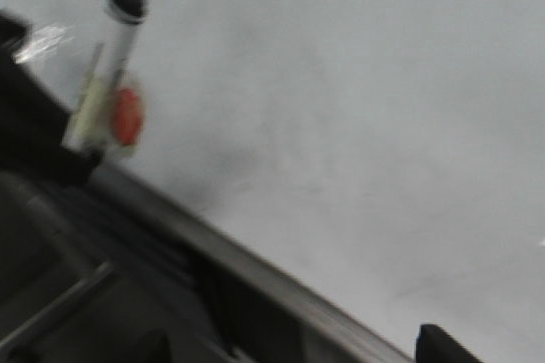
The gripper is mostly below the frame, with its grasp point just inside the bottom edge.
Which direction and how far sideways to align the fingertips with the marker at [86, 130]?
0.103 m to the left
